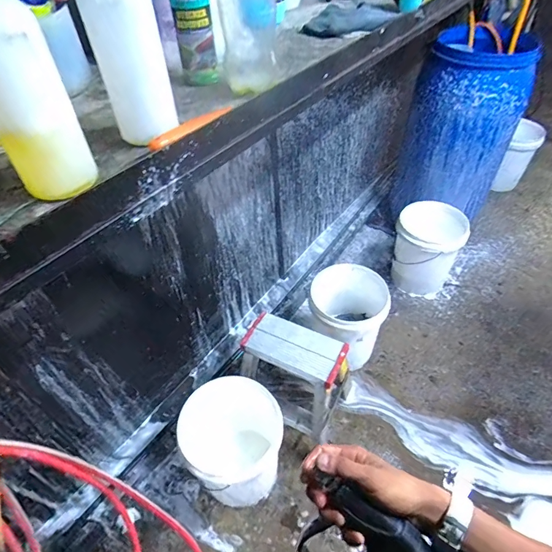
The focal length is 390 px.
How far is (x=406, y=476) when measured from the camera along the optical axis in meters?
0.405

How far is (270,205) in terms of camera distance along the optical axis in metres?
1.578

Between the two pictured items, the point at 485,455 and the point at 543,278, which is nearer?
the point at 485,455

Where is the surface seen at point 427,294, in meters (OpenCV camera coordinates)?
(0.726, 0.086, 1.850)

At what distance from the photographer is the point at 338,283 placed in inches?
64.14

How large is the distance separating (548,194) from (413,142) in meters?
1.225

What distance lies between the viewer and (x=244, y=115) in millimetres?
587

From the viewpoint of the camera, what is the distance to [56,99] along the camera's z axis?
1.414 feet

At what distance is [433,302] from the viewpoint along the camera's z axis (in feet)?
5.964

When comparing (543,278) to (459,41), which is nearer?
(459,41)

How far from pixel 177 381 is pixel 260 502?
50.7 centimetres

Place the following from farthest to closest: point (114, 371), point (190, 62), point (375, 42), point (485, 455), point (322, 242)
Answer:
1. point (322, 242)
2. point (485, 455)
3. point (114, 371)
4. point (375, 42)
5. point (190, 62)

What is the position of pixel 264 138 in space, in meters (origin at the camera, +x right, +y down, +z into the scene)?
(-0.043, -0.490, 1.377)

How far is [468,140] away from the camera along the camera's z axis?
1.613 metres

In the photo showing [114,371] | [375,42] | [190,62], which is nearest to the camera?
[190,62]

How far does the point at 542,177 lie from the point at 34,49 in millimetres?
2770

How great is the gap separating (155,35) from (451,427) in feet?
4.930

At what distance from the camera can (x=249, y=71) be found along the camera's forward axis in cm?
72.1

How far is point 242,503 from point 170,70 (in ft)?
4.117

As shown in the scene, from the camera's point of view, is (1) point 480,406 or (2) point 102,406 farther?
(1) point 480,406

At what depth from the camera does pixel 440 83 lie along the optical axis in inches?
61.17

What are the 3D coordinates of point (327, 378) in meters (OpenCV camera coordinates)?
(0.154, 0.304, 1.153)

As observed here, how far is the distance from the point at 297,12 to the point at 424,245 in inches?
40.00
